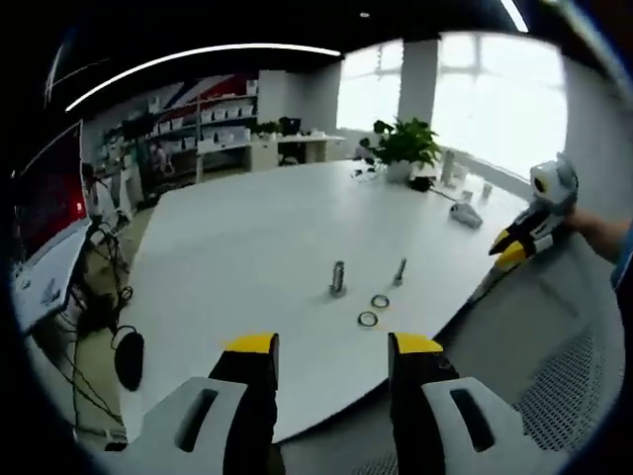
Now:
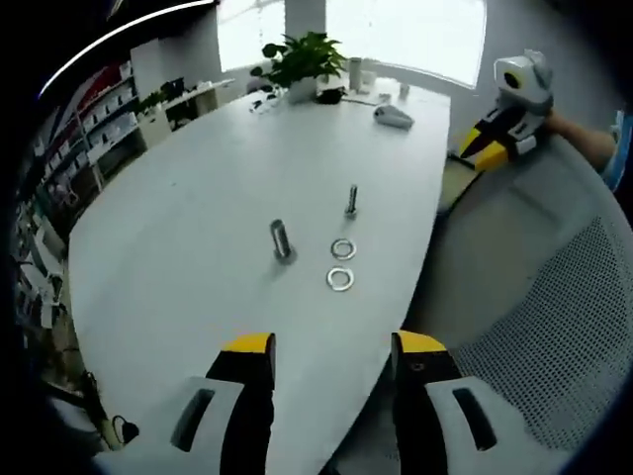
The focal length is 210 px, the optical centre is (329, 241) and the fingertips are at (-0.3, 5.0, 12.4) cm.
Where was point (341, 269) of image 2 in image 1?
[373, 315]
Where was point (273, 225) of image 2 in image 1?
[337, 264]
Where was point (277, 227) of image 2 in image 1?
[339, 266]
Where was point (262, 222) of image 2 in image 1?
[330, 263]
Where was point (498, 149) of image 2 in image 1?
[517, 248]
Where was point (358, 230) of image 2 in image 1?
[399, 293]
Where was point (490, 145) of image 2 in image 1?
[511, 245]
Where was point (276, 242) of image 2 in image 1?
[334, 278]
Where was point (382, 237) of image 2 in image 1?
[414, 304]
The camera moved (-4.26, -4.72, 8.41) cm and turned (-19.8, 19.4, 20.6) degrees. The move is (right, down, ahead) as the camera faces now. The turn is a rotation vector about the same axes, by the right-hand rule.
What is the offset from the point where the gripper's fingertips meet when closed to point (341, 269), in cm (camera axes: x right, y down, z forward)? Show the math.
Same point in image 1: (373, 315)
Lens distortion: too large to triangulate
Estimated depth ≈ 28.4 cm
Right of the camera = (x − centre x) × depth ÷ focal length = (341 − 329) × 28.4 ÷ 210 = 1.6 cm
Down from the camera = (y − centre y) × depth ÷ focal length = (269 − 241) × 28.4 ÷ 210 = 3.8 cm
Offset = (right, down, depth) − fingertips = (1.6, 3.8, 28.4) − (-0.3, 5.0, 12.4) = (1.9, -1.2, 16.0) cm
Between the fingers? no
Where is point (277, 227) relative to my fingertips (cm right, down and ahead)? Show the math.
Same point in image 1: (339, 266)
Lens distortion: small
Without the rotation = (339, 266) rotated by (19.8, -19.4, -20.6) degrees = (262, 201)
Disparity in y = 201 − 227 = -26 px
Pixels from centre = 201 − 241 = -40 px
Depth = (focal length × move down − pixels from centre × move ahead) ÷ disparity = (210 × (-4.72) − (-40) × 8.41) ÷ (-26) = (-991.2 − (-336.4)) ÷ (-26) = -654.8 ÷ (-26) = 25.2 cm
Right of the camera ≈ -6.4 cm
Down from the camera ≈ -1.8 cm
Offset = (right, down, depth) − fingertips = (-6.4, -1.8, 25.2) − (-0.3, 5.0, 12.4) = (-6.1, -6.8, 12.8) cm
Between the fingers? no
